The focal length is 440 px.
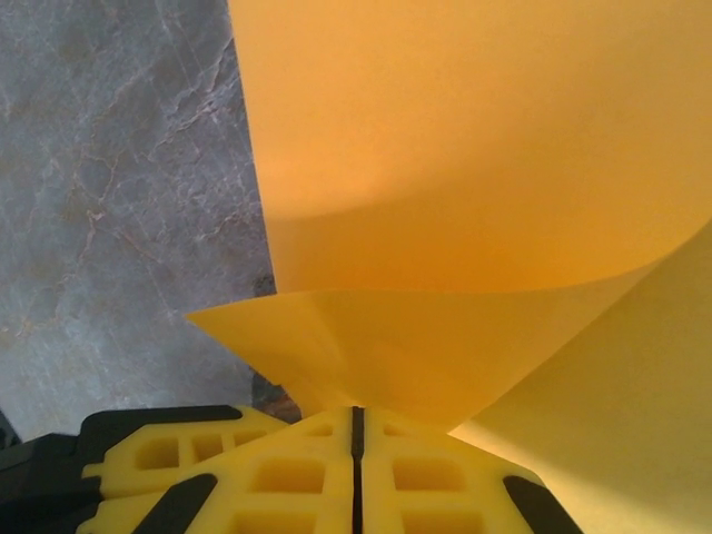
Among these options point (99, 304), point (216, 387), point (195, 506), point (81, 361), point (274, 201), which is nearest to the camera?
point (195, 506)

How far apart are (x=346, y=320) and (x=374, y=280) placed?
0.013 meters

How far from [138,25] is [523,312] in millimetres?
127

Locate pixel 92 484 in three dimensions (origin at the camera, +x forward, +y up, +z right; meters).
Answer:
(0.093, -0.048, -0.058)

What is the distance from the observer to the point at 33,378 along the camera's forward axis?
0.871 ft

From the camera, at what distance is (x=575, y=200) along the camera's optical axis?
0.239ft

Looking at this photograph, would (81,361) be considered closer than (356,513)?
No

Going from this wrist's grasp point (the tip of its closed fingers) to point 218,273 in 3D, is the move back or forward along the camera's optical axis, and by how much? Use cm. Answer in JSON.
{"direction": "forward", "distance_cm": 3.9}

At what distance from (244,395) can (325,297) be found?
6.0 cm

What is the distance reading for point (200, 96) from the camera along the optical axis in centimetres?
11.6

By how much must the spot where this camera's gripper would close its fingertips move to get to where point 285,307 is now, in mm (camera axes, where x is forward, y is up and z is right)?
(17, 24, -19)

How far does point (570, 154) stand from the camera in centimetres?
7.1

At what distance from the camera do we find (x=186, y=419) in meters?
0.116

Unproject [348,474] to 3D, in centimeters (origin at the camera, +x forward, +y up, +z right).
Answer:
(6.3, -3.1, -0.2)

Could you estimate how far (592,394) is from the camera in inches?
3.16

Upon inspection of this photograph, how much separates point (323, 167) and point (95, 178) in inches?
4.22

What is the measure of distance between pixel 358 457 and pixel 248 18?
9.6 centimetres

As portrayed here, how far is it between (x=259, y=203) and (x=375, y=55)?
49mm

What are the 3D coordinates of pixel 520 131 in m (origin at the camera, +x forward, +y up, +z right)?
(0.075, 0.023, 0.027)

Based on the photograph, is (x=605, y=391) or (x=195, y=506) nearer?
(x=195, y=506)

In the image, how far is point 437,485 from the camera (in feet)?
0.232

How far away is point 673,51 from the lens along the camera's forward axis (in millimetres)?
61

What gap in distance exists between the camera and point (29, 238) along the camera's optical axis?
8.18 inches

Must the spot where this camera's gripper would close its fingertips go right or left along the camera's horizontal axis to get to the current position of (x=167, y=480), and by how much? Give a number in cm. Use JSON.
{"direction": "left", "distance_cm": 4.4}

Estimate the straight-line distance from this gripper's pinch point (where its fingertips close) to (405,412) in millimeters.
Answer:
14

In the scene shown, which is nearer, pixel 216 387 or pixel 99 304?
pixel 216 387

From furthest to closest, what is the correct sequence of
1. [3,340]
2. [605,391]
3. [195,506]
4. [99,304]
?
1. [3,340]
2. [99,304]
3. [605,391]
4. [195,506]
